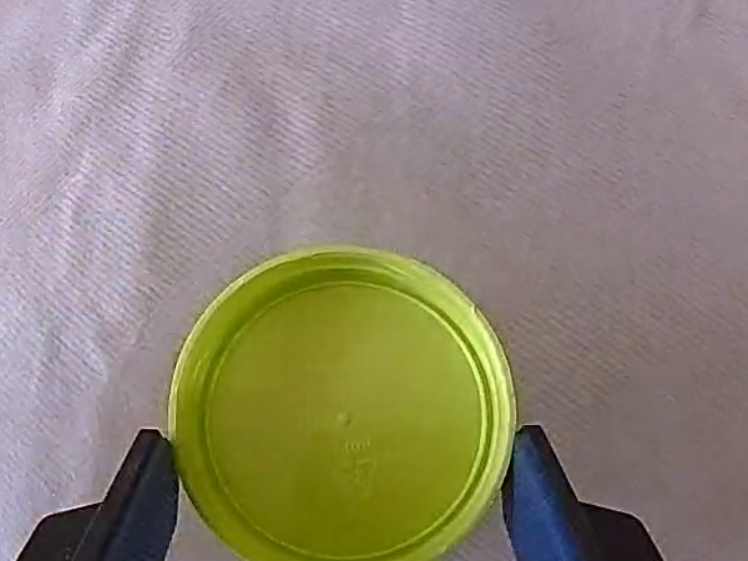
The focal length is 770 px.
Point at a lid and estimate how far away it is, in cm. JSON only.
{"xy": [340, 390], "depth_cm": 12.6}
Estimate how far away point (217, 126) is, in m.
0.190
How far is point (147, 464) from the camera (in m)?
0.109
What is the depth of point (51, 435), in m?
0.172
